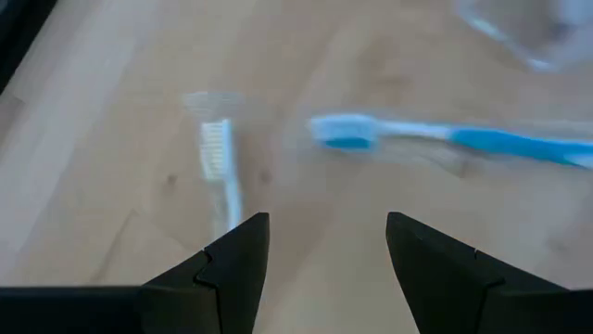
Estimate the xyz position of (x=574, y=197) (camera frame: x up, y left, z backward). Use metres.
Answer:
(-0.012, -0.124, -0.134)

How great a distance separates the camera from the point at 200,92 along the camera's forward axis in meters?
0.161

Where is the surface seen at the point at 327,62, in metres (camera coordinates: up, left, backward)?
(0.055, -0.015, -0.153)

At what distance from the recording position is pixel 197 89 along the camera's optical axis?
6.36 inches

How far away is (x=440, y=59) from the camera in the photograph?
0.146 metres

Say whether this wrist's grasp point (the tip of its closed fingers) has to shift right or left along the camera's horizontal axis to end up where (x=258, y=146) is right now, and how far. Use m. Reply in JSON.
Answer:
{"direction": "left", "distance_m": 0.031}

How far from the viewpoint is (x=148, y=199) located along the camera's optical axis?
16.1 centimetres

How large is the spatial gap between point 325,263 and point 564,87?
0.138 m

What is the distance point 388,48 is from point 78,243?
0.197m

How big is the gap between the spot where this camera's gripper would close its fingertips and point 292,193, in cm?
4.4

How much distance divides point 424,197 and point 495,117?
50 millimetres

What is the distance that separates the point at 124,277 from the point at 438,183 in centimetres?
16.9

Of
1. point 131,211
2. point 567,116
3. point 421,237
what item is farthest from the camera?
point 131,211

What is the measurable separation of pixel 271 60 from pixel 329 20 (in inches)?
1.42

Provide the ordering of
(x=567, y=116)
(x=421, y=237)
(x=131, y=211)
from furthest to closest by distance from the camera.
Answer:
1. (x=131, y=211)
2. (x=567, y=116)
3. (x=421, y=237)

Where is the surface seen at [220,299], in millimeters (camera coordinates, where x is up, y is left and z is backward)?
(-26, 16, -61)

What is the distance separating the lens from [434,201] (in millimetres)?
142

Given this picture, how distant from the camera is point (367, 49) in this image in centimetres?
15.1

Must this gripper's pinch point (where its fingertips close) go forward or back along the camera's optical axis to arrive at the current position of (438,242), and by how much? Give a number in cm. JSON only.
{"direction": "back", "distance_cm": 3.0}

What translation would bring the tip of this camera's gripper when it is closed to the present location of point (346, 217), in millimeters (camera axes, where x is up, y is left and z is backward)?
(-4, -13, -37)

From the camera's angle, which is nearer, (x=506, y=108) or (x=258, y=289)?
(x=258, y=289)

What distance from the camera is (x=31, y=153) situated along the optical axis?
173 mm

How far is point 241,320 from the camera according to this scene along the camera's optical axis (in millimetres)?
76

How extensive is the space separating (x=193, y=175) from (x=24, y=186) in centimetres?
10.4

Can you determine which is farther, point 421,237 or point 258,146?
point 258,146

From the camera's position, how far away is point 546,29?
0.140 meters

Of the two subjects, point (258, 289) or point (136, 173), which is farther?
point (136, 173)
